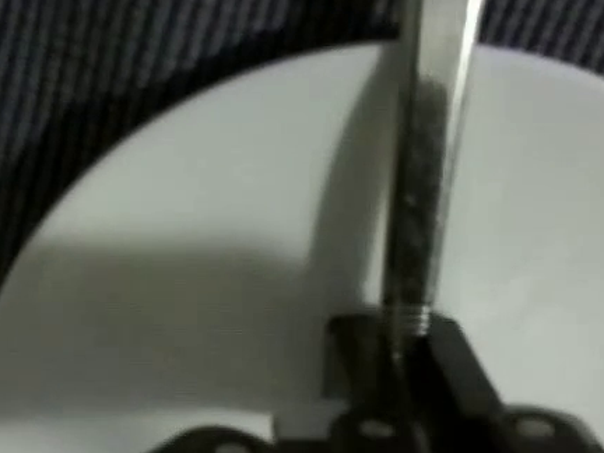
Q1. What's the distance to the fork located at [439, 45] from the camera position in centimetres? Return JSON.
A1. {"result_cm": 14.6}

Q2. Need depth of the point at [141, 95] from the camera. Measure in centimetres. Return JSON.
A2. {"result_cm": 16.0}

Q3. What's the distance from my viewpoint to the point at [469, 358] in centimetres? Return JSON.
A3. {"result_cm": 15.3}

